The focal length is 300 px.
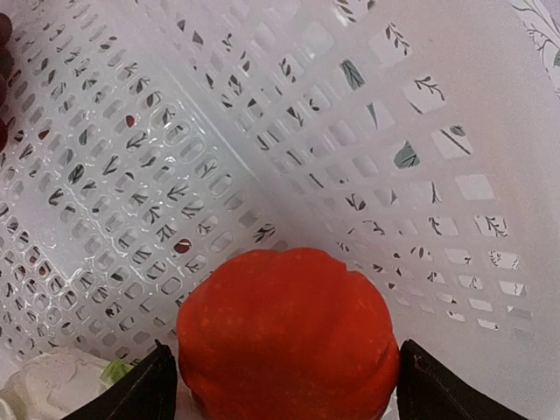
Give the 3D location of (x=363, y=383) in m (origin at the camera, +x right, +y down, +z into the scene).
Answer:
(0.023, 0.049, 0.071)

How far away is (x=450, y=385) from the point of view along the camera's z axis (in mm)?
60

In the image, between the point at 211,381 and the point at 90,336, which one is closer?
the point at 211,381

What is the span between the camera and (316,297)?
0.261 ft

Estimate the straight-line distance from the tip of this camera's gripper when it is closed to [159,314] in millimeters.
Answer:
69

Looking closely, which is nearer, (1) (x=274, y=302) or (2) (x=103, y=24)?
(1) (x=274, y=302)

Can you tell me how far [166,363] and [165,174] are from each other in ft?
0.252

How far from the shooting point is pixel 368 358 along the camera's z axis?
0.073 m

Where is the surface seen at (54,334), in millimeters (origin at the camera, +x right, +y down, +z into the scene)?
(-122, 68, 118)

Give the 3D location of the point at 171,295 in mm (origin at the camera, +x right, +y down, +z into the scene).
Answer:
(-51, 40, 128)

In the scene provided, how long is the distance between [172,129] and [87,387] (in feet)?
0.358

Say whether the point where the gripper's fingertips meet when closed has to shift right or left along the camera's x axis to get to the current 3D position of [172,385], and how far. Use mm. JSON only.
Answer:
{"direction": "left", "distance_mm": 40}

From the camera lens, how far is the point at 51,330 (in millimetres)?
117

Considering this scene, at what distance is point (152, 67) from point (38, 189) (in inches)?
3.14

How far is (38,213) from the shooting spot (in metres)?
0.111

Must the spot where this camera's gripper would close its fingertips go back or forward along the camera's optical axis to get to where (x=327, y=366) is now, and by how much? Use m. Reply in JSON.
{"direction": "back", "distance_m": 0.022}

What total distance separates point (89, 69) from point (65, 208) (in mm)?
66

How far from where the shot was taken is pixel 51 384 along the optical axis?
0.244ft

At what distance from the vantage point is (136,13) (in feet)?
0.358

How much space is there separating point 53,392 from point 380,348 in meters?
0.115

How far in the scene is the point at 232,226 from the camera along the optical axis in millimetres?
130

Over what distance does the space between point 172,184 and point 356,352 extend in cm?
9.8

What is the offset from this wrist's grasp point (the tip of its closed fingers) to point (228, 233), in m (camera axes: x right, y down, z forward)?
(-0.025, -0.041, 0.037)

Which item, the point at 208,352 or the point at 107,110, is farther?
the point at 107,110

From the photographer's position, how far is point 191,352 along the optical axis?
7.8 cm
